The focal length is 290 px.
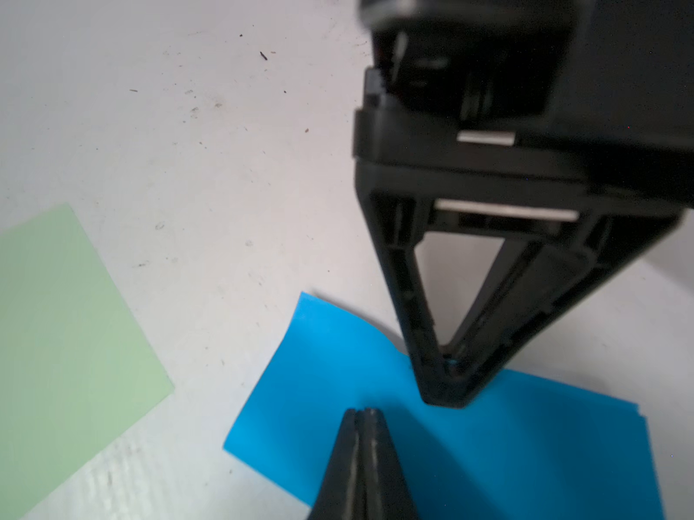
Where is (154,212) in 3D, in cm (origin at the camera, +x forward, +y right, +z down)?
(15.0, -9.7, -2.3)

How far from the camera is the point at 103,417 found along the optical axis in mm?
104

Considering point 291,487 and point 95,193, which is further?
point 95,193

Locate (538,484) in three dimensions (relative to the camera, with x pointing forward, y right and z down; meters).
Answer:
(0.090, 0.060, 0.066)

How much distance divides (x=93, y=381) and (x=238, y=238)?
73 mm

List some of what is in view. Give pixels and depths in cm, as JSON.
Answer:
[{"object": "paper", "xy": [478, 450], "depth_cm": 9.5}]

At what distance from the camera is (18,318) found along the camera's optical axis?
12.2 cm

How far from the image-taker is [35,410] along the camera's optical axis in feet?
0.34

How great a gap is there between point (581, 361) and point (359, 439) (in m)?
0.10

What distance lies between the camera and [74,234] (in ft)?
0.47

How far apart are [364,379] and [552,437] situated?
0.07 metres

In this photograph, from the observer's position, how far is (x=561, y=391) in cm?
10.5

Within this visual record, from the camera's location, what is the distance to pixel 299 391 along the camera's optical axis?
107 mm

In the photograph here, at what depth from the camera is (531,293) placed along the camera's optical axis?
78mm

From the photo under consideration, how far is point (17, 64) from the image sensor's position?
0.22 m

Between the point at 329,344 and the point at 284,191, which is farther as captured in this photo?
the point at 284,191

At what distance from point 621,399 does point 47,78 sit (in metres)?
0.37

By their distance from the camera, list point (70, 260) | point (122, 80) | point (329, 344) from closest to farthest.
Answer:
1. point (329, 344)
2. point (70, 260)
3. point (122, 80)
